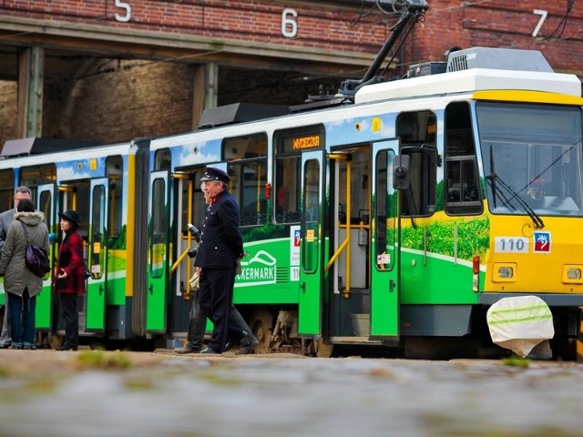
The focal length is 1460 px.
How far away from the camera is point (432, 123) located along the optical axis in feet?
47.5

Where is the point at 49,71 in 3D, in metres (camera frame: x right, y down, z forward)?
(-6.31, -3.84, 38.12)

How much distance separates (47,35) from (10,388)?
2235cm

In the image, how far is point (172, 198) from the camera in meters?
18.2

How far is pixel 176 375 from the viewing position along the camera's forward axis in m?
6.21

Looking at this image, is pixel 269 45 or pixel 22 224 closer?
pixel 22 224

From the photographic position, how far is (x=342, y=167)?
1546cm

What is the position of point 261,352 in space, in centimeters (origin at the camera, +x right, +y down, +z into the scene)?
(-34, 152, 1656)

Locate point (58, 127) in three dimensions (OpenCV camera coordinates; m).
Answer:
(-6.33, -2.46, 39.72)

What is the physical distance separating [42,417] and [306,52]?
2517 cm

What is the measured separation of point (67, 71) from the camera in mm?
38250

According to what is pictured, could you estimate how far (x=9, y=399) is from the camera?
472 centimetres

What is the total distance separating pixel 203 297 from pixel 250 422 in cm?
966

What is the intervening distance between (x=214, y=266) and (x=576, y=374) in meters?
6.25

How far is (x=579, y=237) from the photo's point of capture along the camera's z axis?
14.3 metres

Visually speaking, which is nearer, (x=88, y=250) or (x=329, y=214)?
(x=329, y=214)

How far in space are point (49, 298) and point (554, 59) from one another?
14.4 m

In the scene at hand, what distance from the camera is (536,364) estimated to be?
9086 millimetres

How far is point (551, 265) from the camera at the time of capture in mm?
14188

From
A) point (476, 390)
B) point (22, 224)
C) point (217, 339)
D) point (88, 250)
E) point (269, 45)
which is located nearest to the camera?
point (476, 390)

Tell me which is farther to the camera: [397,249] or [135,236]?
[135,236]

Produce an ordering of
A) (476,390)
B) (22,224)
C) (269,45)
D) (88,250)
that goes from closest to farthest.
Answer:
(476,390) < (22,224) < (88,250) < (269,45)

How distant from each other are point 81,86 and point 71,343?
22881mm
